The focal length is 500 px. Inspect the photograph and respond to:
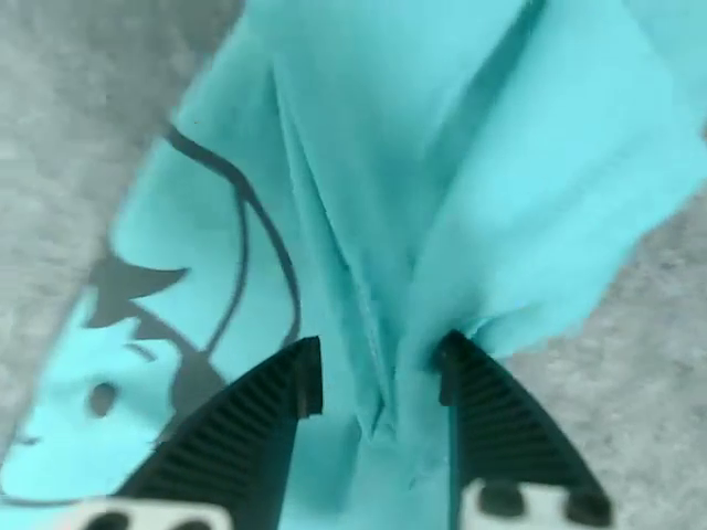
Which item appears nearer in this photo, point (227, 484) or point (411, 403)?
point (227, 484)

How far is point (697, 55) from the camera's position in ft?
0.403

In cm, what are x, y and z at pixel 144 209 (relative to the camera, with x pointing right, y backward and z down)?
(-5.8, -14.0, -1.6)

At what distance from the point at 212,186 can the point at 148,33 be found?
43 mm

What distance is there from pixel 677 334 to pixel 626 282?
0.079ft

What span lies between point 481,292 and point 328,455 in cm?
6.7

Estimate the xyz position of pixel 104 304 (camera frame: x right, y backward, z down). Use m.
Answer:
(-0.074, -0.150, 0.011)

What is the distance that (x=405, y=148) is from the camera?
12.4 centimetres

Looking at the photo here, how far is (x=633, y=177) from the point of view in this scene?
0.416ft

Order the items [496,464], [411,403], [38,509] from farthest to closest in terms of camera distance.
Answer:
[38,509], [411,403], [496,464]

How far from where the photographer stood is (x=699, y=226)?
14.2 centimetres

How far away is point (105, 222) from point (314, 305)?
0.066 metres

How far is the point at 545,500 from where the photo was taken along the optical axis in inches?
2.91

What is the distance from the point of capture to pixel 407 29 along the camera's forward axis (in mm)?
120

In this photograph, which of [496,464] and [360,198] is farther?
[360,198]

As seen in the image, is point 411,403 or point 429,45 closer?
point 429,45

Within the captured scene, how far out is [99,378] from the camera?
0.508 feet

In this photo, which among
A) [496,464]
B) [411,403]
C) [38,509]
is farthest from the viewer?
[38,509]

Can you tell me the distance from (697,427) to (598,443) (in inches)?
1.25

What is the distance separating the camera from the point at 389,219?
0.421 ft

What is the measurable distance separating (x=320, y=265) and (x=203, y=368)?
2.10 inches

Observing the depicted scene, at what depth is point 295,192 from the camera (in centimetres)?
13.2

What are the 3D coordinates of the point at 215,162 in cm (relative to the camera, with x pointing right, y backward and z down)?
(-3.7, -13.5, -2.8)
